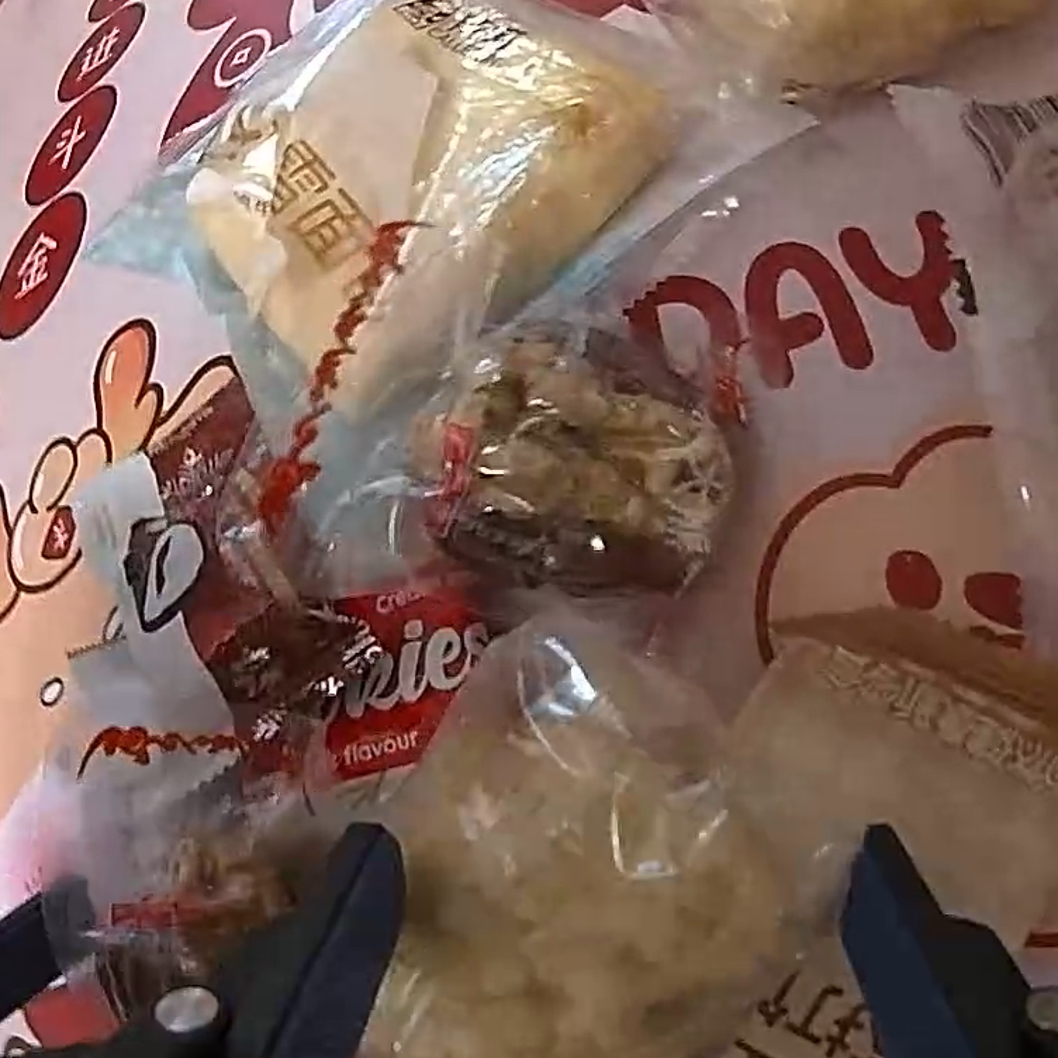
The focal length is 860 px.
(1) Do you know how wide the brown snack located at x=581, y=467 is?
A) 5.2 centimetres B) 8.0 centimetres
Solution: A
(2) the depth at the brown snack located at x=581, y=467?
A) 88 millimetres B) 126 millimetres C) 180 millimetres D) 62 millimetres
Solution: B
